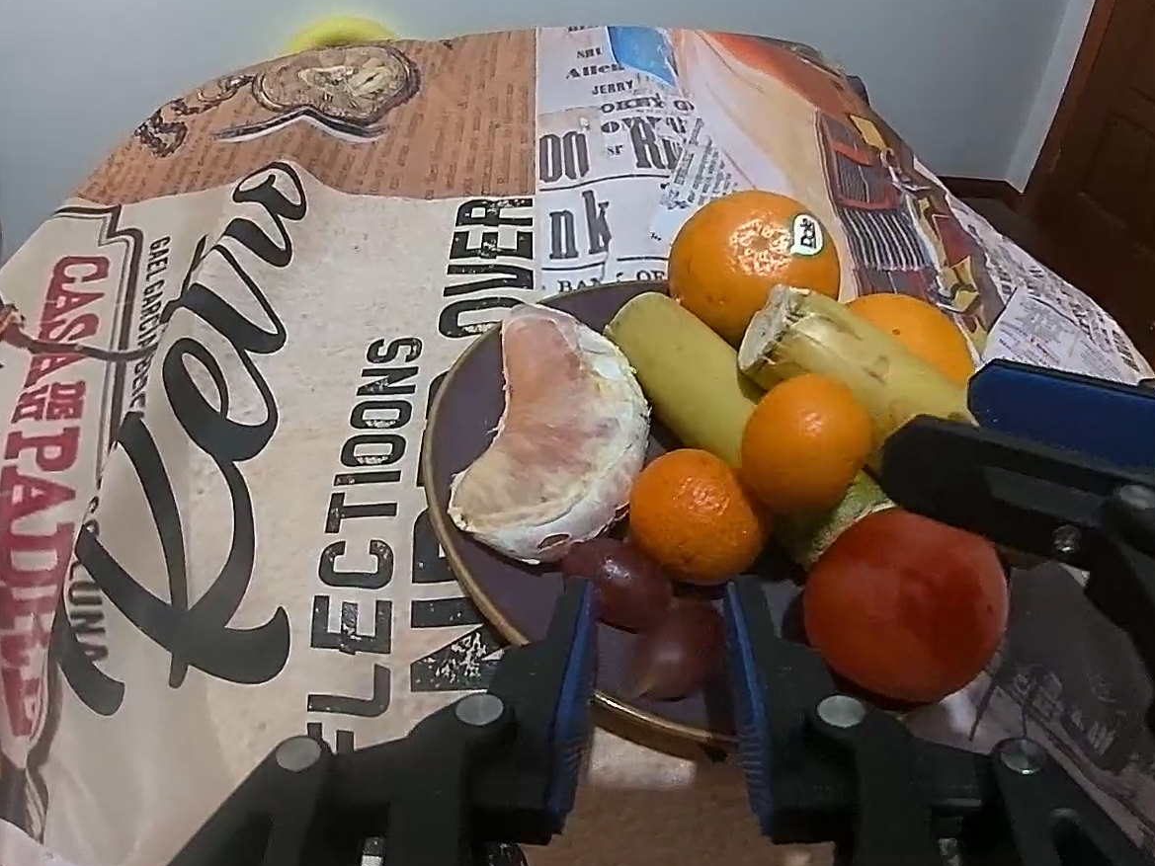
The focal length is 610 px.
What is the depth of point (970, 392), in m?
0.136
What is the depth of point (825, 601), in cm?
13.1
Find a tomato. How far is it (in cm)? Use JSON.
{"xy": [907, 599], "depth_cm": 12.1}
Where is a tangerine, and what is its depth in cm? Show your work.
Location: (693, 514)
Edge pixels: (642, 469), (750, 565)
Span in the image = √((750 - 642)² + (565 - 469)²) = 144 px
Real span ≈ 3.7 cm
Depth = focal length × real span / span in the image = 610 × 3.7 / 144 = 15.7 cm
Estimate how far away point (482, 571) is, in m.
0.140
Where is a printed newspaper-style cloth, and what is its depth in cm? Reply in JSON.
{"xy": [155, 546], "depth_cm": 14.6}
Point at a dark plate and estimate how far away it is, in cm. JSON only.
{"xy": [517, 595], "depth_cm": 13.9}
